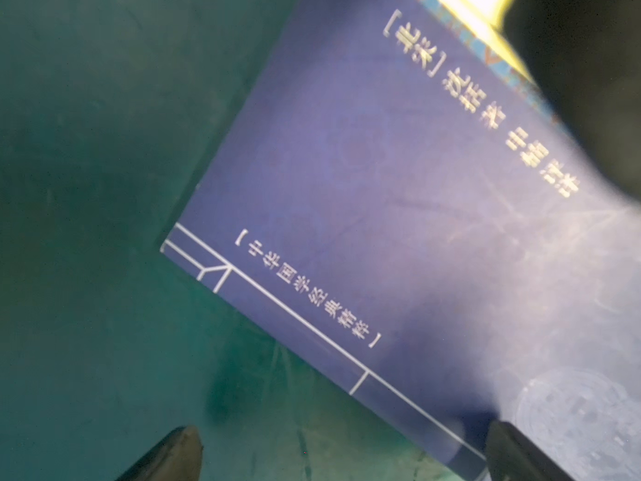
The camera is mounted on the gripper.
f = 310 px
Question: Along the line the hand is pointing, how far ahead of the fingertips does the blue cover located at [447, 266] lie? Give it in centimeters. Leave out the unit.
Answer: 1.5

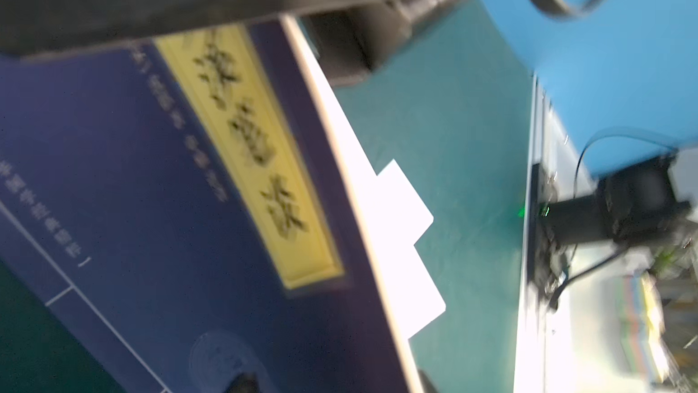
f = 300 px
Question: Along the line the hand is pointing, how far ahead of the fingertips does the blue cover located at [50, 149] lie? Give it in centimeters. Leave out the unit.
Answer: 3.3

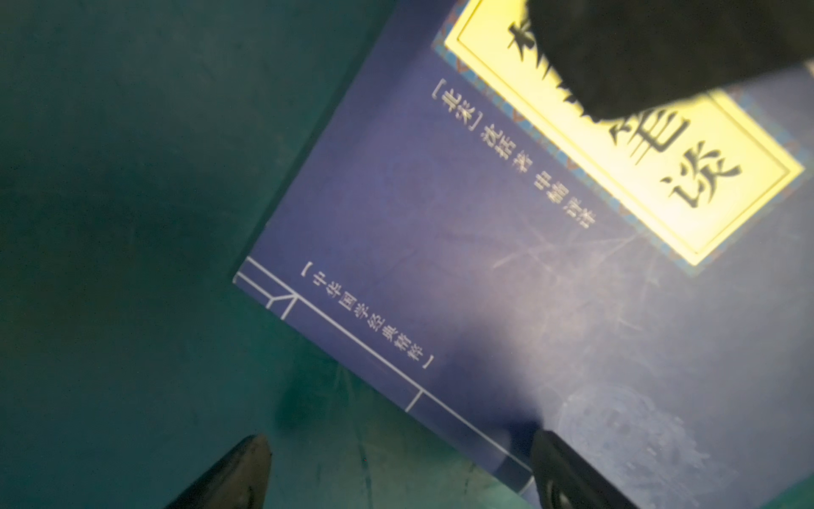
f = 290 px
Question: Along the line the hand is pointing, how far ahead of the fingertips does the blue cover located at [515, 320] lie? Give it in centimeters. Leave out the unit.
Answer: 1.2

